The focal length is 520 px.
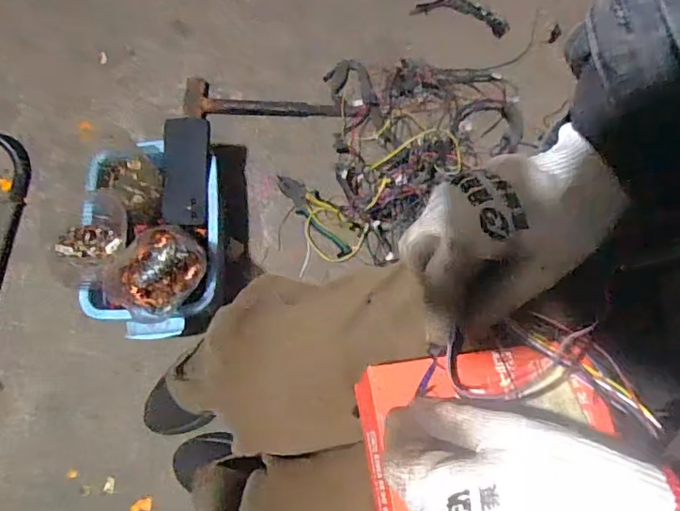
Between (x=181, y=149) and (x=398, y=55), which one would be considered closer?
(x=181, y=149)

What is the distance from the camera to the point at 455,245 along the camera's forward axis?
287 millimetres

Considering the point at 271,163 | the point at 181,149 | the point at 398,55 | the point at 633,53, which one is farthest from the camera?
the point at 398,55

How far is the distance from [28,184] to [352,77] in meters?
0.605

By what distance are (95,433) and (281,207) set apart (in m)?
0.471

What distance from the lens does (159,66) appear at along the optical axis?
38.16 inches

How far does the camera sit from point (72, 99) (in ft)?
3.115

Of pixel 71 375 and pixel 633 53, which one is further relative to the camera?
pixel 71 375

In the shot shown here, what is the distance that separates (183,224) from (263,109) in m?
0.296

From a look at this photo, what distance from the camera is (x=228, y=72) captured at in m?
1.004

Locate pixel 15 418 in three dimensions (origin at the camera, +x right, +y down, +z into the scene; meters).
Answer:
(-0.505, 0.254, 0.813)

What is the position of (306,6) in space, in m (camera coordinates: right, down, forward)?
(-0.065, -0.483, 1.012)

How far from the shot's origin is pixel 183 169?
0.781m

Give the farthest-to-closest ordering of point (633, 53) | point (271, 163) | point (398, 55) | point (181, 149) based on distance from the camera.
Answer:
1. point (398, 55)
2. point (271, 163)
3. point (181, 149)
4. point (633, 53)

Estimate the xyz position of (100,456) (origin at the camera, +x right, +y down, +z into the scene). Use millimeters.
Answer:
(-375, 315, 821)

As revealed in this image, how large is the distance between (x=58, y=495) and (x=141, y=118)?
2.123 feet

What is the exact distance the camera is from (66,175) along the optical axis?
0.948 meters

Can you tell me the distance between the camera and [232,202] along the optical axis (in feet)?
2.987

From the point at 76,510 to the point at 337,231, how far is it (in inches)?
23.42

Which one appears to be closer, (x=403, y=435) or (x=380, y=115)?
(x=403, y=435)

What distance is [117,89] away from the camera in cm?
95.8

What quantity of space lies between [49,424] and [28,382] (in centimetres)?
7.8

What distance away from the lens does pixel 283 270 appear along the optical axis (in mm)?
879
